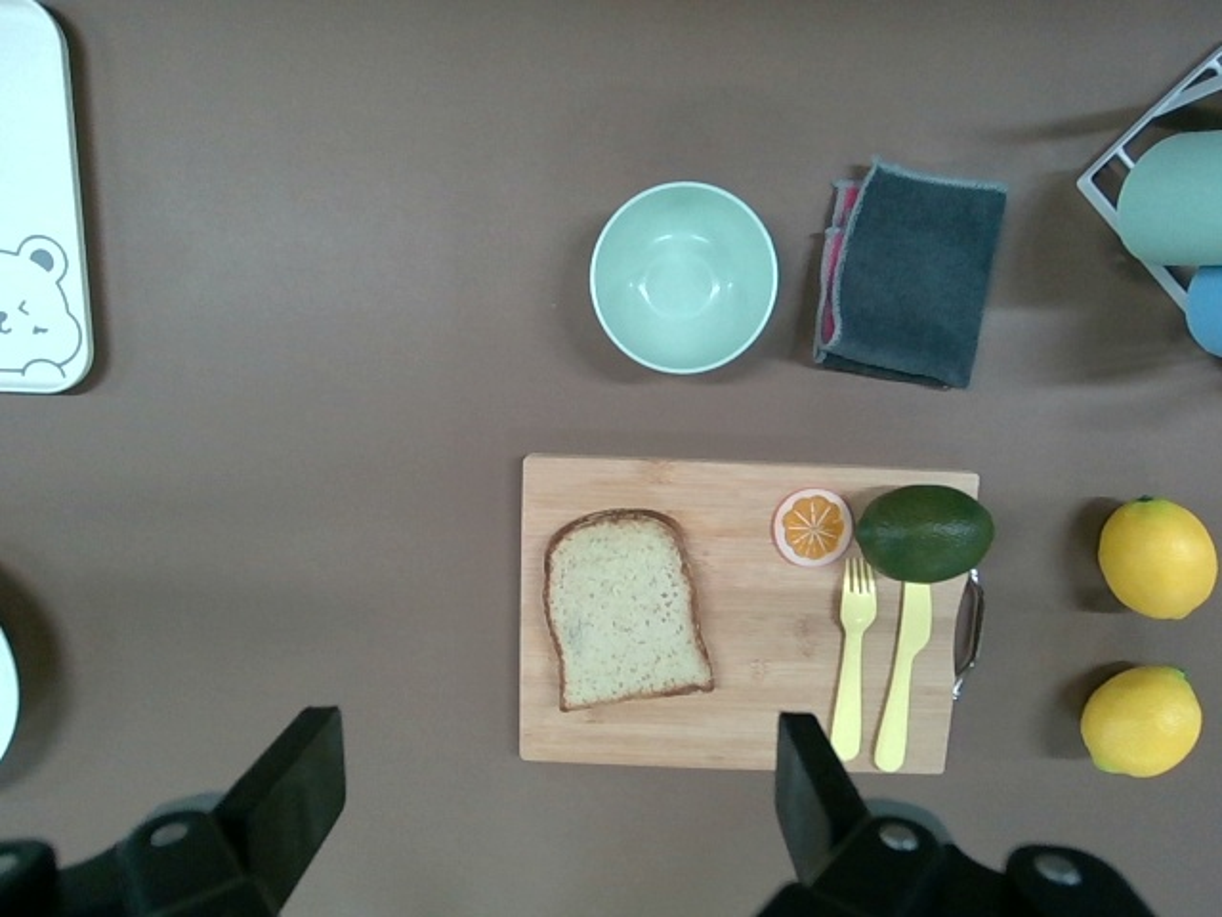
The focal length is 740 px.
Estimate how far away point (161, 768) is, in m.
0.59
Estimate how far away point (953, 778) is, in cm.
58.2
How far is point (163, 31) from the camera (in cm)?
51.0
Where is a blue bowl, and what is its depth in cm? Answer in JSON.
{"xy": [684, 256], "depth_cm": 51.0}
